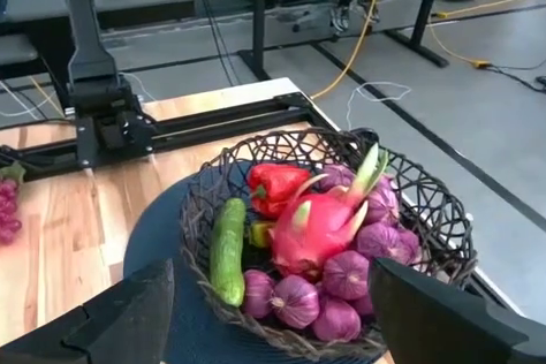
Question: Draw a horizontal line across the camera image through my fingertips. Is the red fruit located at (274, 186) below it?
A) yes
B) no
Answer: B

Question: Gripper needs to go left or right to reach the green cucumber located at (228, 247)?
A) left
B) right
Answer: A

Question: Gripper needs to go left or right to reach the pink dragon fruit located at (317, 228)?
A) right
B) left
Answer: A

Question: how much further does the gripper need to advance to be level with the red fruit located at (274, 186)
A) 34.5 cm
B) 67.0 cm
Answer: A

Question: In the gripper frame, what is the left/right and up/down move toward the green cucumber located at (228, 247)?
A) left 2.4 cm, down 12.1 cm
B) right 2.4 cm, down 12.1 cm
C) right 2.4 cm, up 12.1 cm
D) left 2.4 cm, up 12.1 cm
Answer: A

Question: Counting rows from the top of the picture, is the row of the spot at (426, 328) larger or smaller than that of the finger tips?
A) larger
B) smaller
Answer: A

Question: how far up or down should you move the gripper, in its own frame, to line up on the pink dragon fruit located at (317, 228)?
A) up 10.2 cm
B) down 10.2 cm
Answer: B

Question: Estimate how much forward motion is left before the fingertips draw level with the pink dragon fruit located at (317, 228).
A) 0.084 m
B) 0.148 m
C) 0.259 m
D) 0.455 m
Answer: C

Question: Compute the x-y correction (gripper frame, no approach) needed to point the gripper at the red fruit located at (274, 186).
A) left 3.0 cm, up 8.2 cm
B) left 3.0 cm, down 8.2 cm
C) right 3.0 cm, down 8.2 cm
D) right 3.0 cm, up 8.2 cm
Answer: C

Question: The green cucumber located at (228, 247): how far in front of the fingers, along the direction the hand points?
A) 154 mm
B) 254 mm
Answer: B

